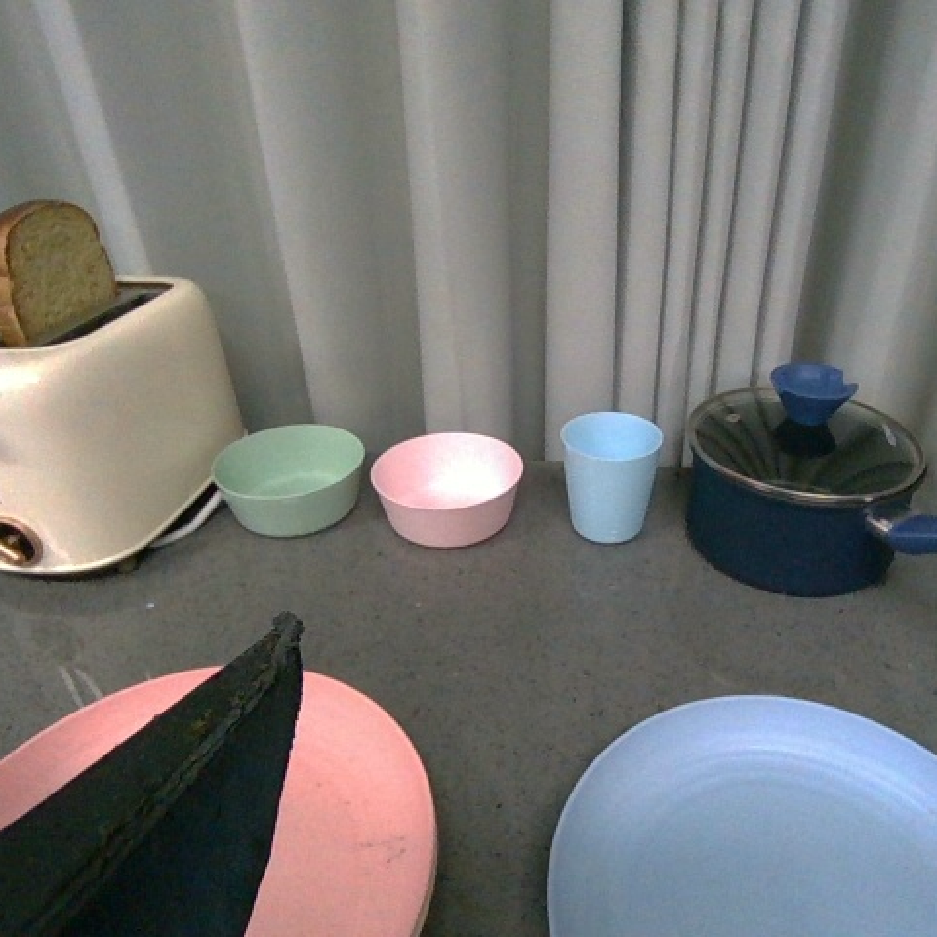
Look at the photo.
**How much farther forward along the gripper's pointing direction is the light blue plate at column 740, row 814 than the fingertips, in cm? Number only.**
17.6

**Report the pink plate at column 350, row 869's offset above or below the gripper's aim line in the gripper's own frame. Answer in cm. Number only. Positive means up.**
-26.2

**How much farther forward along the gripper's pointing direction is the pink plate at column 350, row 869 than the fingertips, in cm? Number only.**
13.9

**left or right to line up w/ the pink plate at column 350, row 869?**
left

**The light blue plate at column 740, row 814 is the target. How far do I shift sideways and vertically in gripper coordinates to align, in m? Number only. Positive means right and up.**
[0.086, -0.271]

